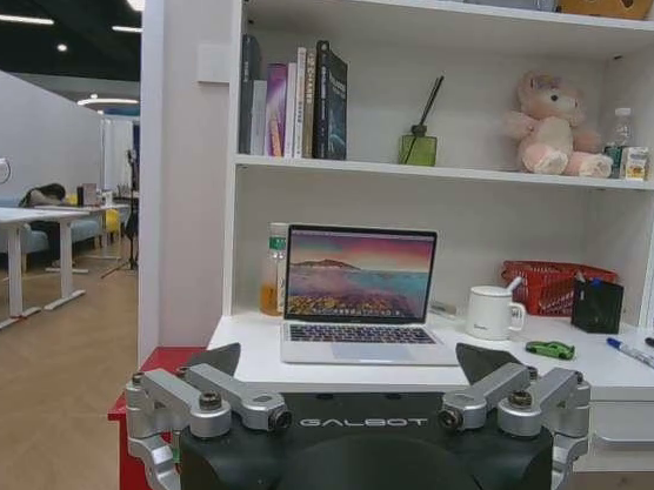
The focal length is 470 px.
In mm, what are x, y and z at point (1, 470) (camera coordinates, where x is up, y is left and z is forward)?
(-767, 1104, 1555)

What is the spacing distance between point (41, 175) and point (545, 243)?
580.6cm

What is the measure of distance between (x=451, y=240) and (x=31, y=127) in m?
5.636

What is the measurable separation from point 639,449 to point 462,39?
2.948 feet

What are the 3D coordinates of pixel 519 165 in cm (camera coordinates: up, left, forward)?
(19.7, -47.4, 114.2)

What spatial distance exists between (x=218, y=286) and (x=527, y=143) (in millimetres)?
842

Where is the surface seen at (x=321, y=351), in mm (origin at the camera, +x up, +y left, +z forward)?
(-175, 9, 759)

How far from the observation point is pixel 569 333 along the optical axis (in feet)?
3.246

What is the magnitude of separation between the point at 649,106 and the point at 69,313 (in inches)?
140.24

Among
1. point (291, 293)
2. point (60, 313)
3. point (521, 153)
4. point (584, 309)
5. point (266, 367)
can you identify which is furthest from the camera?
point (60, 313)

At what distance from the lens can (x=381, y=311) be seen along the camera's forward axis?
0.925 metres

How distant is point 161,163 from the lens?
1138mm

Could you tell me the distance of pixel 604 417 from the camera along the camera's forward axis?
710mm

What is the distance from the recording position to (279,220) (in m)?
1.176

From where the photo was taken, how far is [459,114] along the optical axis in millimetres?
1191

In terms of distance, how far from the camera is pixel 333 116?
1.038 metres

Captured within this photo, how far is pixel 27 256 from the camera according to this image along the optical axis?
4353 millimetres

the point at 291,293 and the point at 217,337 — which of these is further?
the point at 291,293

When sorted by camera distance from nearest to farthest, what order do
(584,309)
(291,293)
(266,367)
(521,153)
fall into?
(266,367) < (291,293) < (584,309) < (521,153)

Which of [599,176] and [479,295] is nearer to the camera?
[479,295]

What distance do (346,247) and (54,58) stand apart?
5.048 metres

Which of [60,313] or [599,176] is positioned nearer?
[599,176]

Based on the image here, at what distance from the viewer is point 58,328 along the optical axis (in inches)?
118.64
